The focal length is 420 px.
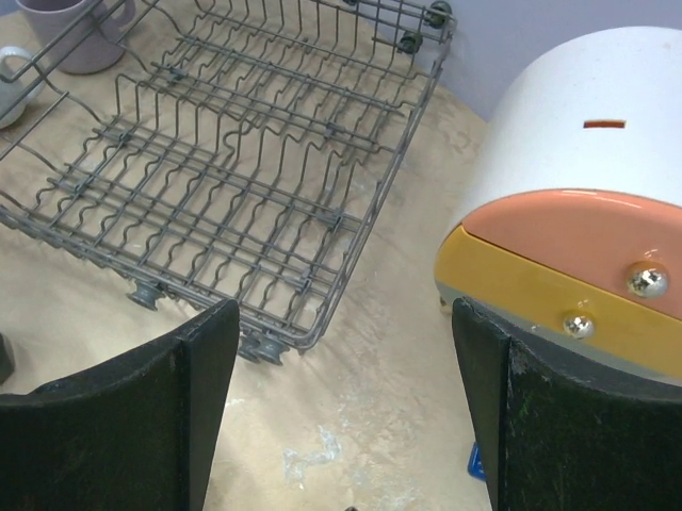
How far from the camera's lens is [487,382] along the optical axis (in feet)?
0.367

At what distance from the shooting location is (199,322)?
11.8 centimetres

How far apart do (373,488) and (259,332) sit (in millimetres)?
177

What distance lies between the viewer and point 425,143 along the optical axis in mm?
548

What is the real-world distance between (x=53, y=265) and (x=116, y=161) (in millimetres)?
145

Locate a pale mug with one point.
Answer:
(9, 104)

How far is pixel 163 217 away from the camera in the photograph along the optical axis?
18.85 inches

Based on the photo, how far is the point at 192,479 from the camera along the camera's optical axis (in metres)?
0.103

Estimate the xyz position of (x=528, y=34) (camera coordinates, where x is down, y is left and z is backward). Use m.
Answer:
(-0.253, -0.201, -0.462)

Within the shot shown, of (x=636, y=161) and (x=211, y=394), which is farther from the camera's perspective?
(x=636, y=161)

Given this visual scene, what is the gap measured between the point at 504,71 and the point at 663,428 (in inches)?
21.56

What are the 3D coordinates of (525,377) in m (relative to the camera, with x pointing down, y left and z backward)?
(0.025, -0.038, -0.088)

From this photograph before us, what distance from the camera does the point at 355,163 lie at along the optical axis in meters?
0.523

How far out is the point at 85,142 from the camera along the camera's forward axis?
0.511 meters

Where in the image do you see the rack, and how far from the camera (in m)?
(268, 192), 0.501 m

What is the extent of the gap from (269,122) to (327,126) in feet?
0.253

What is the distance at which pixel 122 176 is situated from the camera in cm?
49.9

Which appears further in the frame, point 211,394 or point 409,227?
point 409,227

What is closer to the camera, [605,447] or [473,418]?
[605,447]
